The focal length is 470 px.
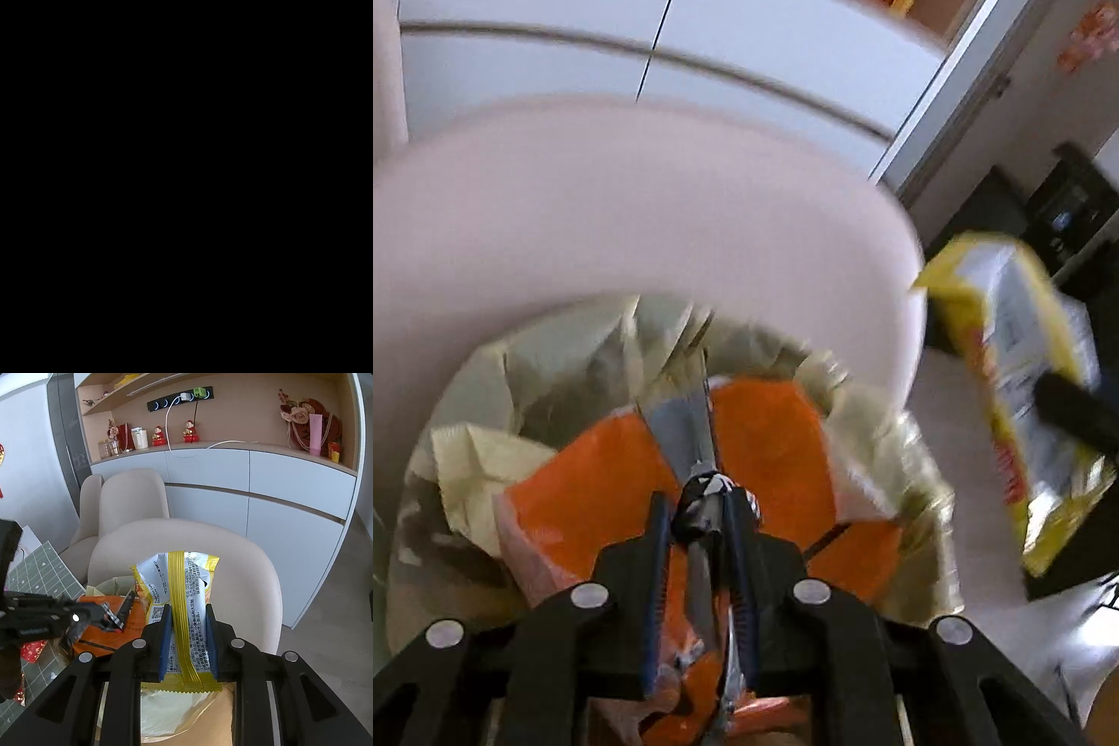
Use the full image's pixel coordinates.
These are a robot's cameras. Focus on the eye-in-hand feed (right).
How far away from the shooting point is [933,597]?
6.37 inches

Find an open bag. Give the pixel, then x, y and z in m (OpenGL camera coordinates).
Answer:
(486, 457), at (-0.080, -0.026, -0.128)

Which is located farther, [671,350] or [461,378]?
[671,350]

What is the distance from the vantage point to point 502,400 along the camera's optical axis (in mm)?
157

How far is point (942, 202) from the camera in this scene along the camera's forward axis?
2.247 m

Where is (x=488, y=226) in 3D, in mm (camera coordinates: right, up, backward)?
(-97, 58, -153)

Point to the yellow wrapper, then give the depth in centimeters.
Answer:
(1017, 382), 14.3 centimeters

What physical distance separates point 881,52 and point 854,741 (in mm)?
769

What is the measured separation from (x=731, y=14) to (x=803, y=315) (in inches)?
21.12

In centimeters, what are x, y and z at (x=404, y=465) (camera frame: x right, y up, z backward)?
(-14.8, -3.9, -16.2)

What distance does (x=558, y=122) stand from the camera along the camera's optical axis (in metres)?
0.156

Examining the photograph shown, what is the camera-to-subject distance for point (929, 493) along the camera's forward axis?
0.638 ft

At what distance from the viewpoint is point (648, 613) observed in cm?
7.3

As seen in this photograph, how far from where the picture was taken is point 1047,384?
0.133 m

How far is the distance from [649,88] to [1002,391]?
0.664m

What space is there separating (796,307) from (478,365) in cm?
16.3

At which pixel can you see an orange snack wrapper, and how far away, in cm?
(774, 441), 17.2 cm

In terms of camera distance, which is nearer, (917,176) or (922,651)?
(922,651)

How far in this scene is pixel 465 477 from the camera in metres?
0.123

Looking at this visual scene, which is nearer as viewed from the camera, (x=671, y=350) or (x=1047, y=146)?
(x=671, y=350)
